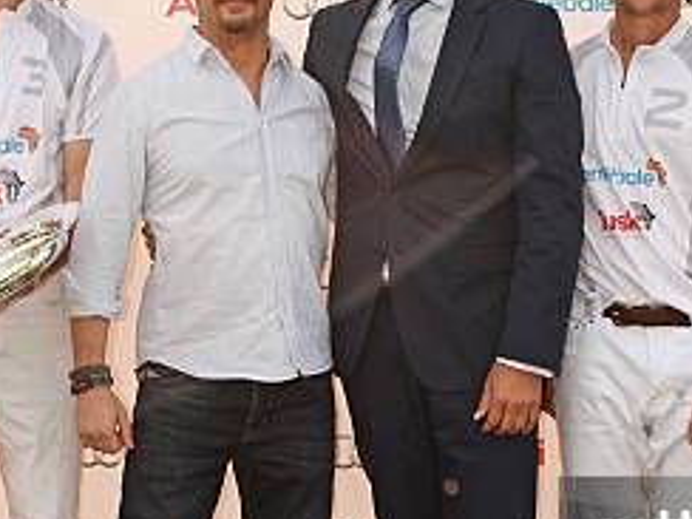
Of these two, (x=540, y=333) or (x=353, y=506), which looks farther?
(x=353, y=506)

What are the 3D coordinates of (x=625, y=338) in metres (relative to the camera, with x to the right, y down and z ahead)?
(0.52, 0.15, 2.87)

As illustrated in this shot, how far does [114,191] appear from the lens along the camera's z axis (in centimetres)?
291

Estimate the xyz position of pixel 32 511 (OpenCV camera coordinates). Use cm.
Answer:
(-64, 51, 312)

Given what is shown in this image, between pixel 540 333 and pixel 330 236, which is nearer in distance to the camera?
pixel 540 333

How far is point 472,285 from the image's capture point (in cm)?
282

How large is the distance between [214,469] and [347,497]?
36.6 inches

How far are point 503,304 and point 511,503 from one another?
1.22ft

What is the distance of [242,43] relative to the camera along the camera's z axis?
2.93m

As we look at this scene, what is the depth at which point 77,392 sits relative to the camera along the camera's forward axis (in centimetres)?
293

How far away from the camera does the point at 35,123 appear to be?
309 centimetres

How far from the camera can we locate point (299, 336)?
2906mm

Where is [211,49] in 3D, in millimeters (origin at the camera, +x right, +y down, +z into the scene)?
(-251, -391, 2929)

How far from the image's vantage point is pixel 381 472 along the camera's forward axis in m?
2.91

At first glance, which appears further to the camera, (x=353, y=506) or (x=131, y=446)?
(x=353, y=506)

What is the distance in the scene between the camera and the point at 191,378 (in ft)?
9.53

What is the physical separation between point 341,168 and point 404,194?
0.16m

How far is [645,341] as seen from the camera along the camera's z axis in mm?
2864

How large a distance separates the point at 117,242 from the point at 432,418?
2.22 feet

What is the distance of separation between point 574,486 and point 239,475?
65cm

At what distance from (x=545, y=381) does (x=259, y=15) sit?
0.86 m
